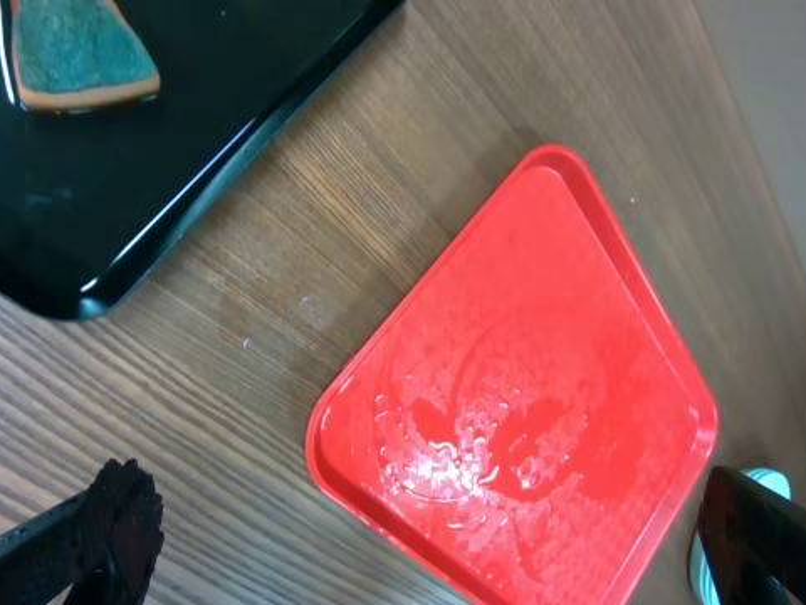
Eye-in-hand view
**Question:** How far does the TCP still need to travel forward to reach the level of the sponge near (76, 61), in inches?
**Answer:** About 6.9 in.

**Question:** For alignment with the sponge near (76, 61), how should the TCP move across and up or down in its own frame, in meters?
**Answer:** It's 0.147 m to the left and 0.064 m up in the gripper's frame.

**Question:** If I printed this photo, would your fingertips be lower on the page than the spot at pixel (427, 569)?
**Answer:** No.

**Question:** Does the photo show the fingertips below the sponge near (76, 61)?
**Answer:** Yes.

